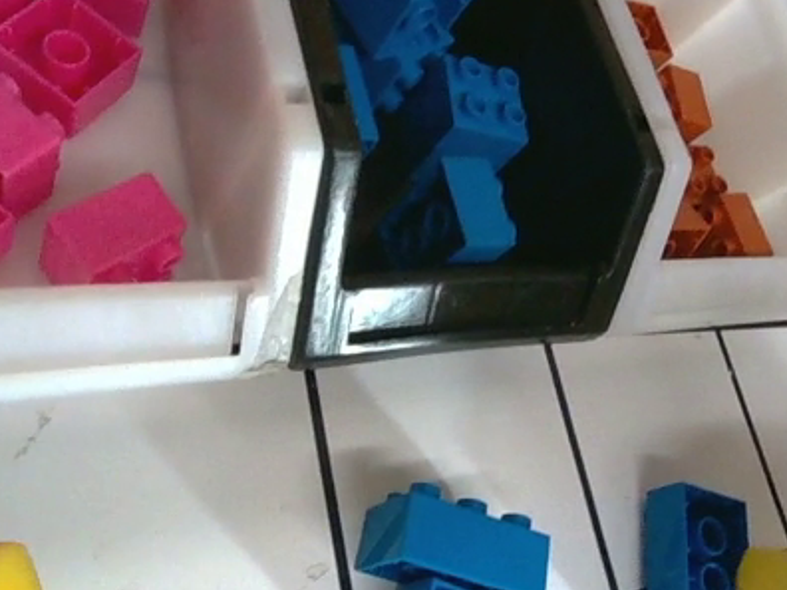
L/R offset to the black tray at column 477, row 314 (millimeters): right: 18
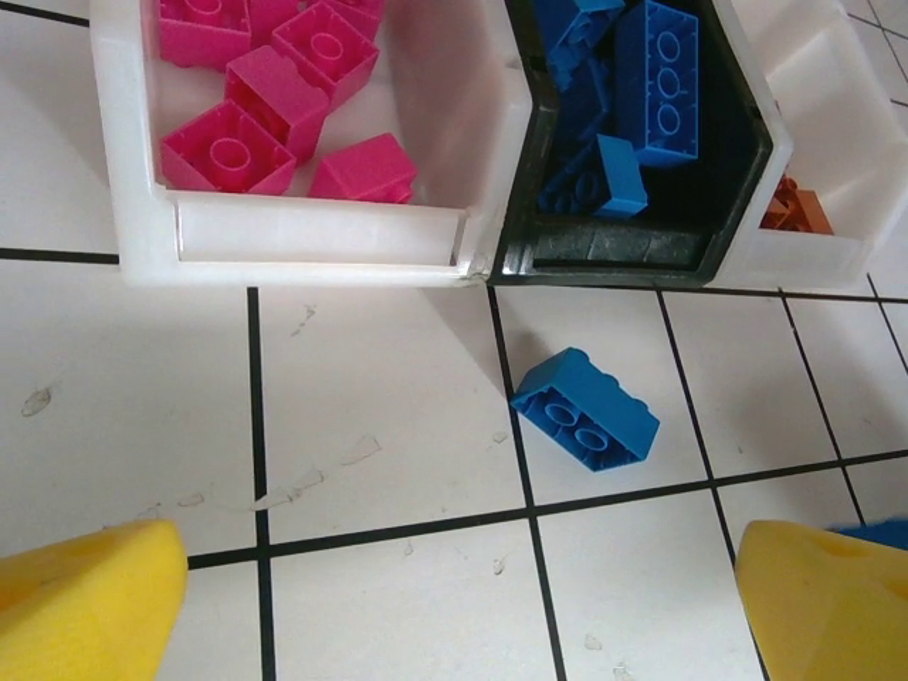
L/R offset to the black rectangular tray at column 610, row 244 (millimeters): right: 63
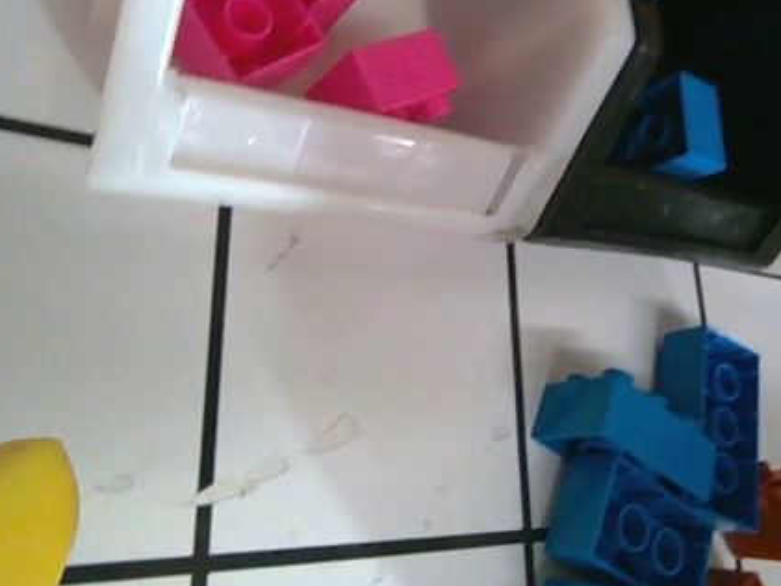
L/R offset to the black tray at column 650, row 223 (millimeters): right: 72
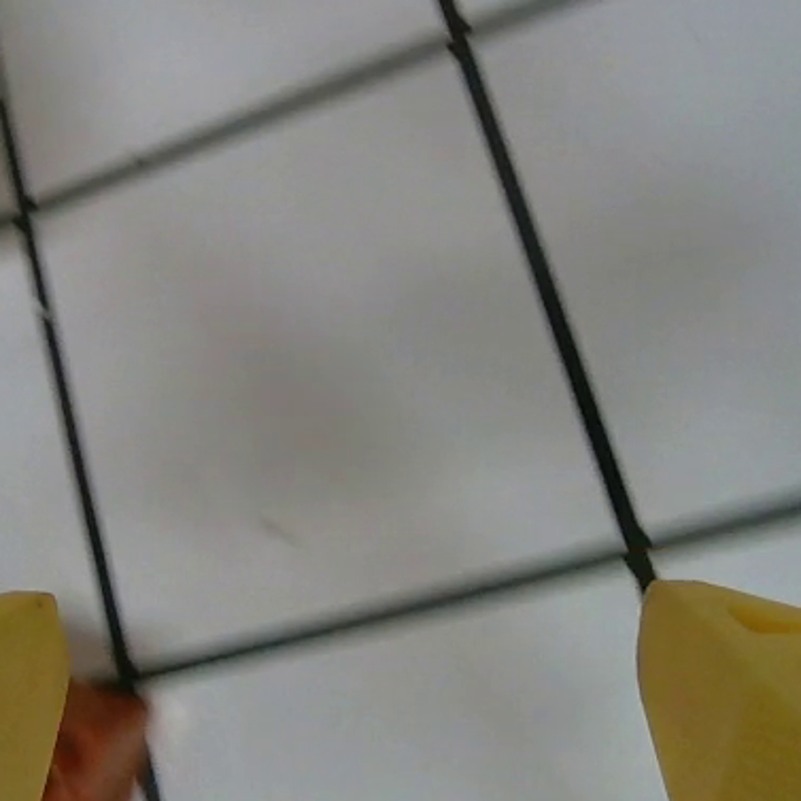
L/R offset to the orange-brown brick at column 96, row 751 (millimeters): left: 43
